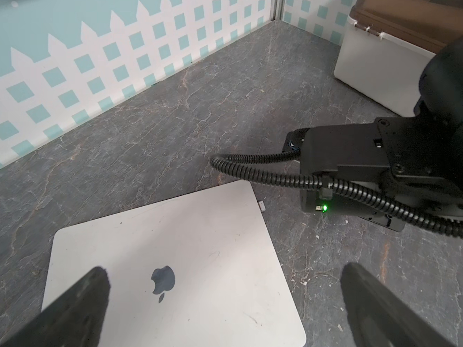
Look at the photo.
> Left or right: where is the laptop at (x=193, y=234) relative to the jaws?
That's left.
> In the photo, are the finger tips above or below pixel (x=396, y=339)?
In the photo, the finger tips are above pixel (x=396, y=339).
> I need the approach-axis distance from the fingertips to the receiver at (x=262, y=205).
Roughly 229 mm ahead of the tips.
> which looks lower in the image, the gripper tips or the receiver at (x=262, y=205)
The gripper tips are lower in the image.
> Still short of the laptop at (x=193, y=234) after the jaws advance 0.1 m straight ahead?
yep
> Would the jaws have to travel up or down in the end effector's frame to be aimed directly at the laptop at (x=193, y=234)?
It's down.
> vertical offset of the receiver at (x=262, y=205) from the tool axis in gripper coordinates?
Move 155 mm down.
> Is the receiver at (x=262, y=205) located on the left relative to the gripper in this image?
nope
